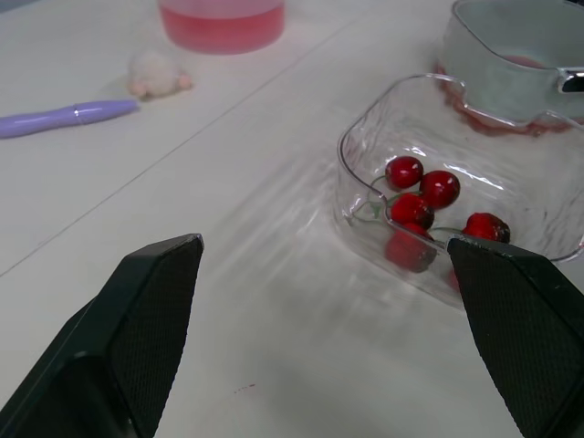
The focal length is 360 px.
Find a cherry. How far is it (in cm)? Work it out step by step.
Location: (439, 186)
Endpoints: (420, 189), (459, 189)
Size in pixels = 459 - 420 = 39 px
Physical size: about 3.0 cm
Distance from the camera = focal length * physical size / size in pixels = 360 * 3.0 / 39 = 27.7 cm
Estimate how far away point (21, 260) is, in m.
0.251
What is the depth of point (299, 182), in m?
0.311
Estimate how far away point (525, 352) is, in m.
0.069
